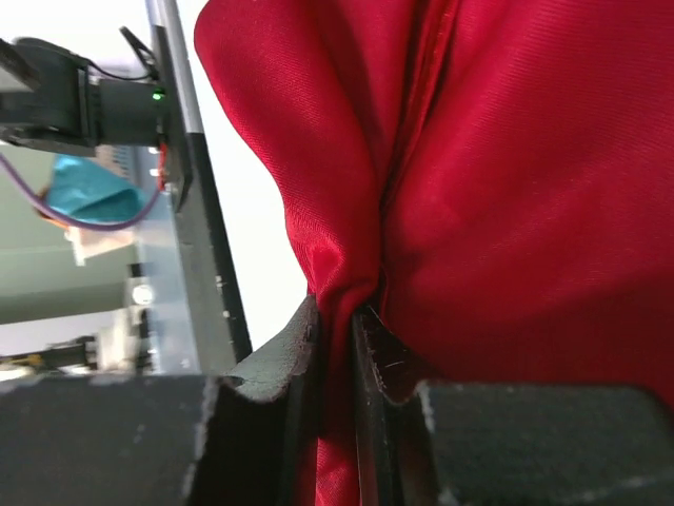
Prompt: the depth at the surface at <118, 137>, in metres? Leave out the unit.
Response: 0.403

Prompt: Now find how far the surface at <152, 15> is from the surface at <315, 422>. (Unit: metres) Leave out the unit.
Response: 0.543

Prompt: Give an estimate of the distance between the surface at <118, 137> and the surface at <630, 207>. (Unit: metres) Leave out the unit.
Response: 0.434

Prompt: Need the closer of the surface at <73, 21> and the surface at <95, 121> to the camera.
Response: surface at <95, 121>

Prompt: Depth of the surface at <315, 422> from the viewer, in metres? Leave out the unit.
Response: 0.100

